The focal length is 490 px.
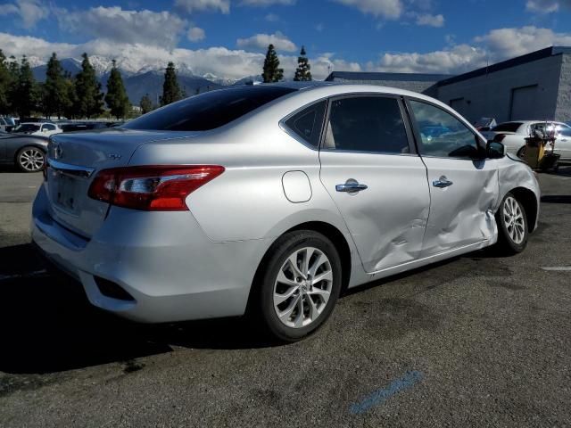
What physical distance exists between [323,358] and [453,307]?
1283 mm

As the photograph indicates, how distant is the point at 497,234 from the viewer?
14.9 feet

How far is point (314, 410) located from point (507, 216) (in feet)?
10.6

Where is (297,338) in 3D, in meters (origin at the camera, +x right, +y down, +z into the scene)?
(0.07, 0.74, 2.90)

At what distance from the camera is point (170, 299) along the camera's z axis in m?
2.41

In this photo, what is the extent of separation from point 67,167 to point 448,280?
306 centimetres

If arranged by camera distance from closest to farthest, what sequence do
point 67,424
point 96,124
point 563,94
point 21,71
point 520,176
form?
1. point 67,424
2. point 520,176
3. point 96,124
4. point 563,94
5. point 21,71

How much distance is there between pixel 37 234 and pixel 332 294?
186cm

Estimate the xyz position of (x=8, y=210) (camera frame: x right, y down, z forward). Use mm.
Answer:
(-3930, -44, 6926)

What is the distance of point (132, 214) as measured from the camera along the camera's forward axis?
233cm

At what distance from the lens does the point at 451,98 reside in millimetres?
47375

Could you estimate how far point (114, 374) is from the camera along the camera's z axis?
257 centimetres

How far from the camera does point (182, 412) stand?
2.24 m

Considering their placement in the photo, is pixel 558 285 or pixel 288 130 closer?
pixel 288 130

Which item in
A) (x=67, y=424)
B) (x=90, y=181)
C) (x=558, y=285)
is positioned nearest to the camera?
(x=67, y=424)

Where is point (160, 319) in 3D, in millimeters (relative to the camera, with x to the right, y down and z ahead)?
(-626, 528, 2439)

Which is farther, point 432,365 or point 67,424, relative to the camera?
point 432,365

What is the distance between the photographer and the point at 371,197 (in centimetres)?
314

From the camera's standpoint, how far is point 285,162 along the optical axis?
2.74m

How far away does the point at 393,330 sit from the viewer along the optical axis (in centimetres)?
313

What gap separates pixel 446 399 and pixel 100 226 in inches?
74.2

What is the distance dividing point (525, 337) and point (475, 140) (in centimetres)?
187

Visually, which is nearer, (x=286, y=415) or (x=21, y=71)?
(x=286, y=415)
